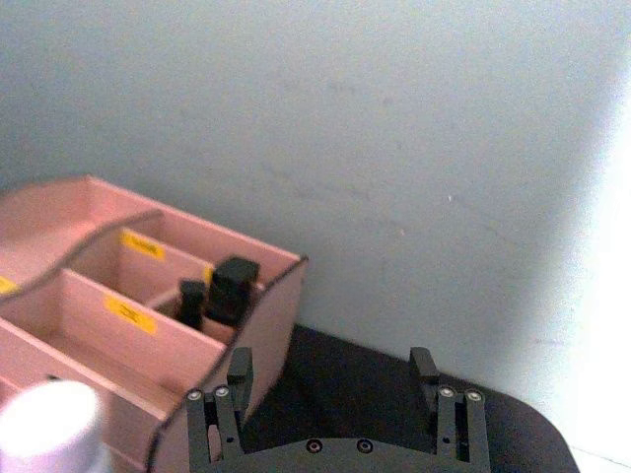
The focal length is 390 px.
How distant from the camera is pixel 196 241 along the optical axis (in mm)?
395

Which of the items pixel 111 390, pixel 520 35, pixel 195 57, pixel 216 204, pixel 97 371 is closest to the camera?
pixel 111 390

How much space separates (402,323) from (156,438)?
12.73 inches

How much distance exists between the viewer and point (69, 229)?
424 mm

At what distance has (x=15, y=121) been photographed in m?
0.53

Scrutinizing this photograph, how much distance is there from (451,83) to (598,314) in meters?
0.29

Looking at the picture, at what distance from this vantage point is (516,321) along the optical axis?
0.43 m

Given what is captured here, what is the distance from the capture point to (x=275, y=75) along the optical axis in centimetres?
41.6

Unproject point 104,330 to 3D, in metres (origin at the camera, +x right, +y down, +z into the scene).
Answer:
(-0.168, 0.075, 0.310)

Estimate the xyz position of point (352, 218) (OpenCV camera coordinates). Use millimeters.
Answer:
(45, -21, 444)

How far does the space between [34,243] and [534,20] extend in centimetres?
51.5

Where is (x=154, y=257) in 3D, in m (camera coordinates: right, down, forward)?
(-0.144, 0.019, 0.351)

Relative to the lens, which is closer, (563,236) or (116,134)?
(563,236)

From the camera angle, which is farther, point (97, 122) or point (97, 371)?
point (97, 122)

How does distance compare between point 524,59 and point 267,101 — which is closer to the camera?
point 524,59

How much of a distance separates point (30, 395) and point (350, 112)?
355mm

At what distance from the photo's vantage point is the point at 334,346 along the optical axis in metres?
0.47

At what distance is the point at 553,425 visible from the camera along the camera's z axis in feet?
1.37

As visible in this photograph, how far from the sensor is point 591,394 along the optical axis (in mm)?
436

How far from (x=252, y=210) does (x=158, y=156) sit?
0.457 feet

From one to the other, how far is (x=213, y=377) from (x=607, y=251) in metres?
0.39

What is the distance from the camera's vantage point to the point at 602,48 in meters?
0.34

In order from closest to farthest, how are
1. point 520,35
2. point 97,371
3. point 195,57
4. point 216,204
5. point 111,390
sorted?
1. point 111,390
2. point 97,371
3. point 520,35
4. point 195,57
5. point 216,204
